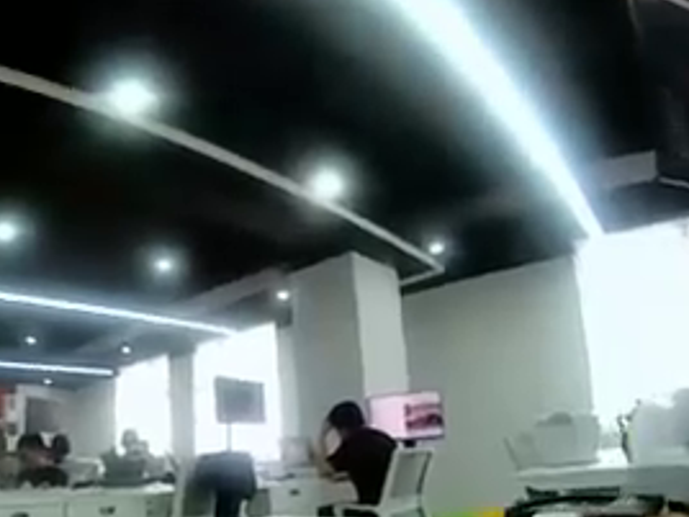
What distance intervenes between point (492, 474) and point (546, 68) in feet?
12.424

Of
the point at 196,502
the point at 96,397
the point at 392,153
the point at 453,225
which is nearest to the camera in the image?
the point at 196,502

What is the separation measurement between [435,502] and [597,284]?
2.776 m

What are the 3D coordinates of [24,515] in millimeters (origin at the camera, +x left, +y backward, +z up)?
(1251, -1662, -946)

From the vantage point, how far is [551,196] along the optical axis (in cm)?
467.1

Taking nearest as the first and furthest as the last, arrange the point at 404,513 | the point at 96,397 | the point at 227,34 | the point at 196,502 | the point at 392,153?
the point at 196,502, the point at 227,34, the point at 404,513, the point at 392,153, the point at 96,397

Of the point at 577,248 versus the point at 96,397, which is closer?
the point at 577,248

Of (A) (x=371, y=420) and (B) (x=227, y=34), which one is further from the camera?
(A) (x=371, y=420)

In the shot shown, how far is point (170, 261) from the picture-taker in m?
5.046

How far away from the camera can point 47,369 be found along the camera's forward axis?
224.76 inches

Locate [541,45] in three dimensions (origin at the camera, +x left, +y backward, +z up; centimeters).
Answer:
(-115.6, -288.7, 131.1)

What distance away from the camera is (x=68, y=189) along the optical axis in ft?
12.124

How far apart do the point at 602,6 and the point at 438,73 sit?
3.638 feet

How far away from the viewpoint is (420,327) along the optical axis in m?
5.956

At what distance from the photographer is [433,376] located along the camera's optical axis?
5698mm

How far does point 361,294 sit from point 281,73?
220.0 cm

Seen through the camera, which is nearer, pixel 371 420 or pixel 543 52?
pixel 543 52

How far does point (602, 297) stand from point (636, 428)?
5.027m

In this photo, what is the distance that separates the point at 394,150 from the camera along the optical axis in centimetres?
387.6

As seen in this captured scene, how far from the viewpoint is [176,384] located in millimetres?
6251

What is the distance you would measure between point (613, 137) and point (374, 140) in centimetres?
180.1

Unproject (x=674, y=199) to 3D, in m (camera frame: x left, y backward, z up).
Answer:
(-2.944, -4.222, 0.719)

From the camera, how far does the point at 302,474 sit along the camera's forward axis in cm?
357.4
